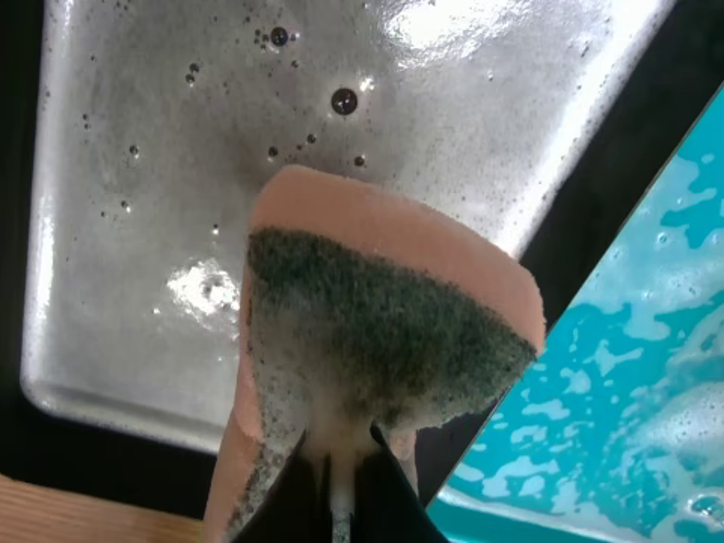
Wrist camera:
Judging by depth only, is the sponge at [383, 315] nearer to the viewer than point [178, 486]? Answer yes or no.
yes
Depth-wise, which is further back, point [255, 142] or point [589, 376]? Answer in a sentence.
Point [589, 376] is further.
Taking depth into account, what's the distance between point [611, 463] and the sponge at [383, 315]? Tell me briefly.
roughly 8.8 inches
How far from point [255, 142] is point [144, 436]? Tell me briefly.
Approximately 6.0 inches.
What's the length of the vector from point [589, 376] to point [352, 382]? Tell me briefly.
Somewhere around 6.8 inches.
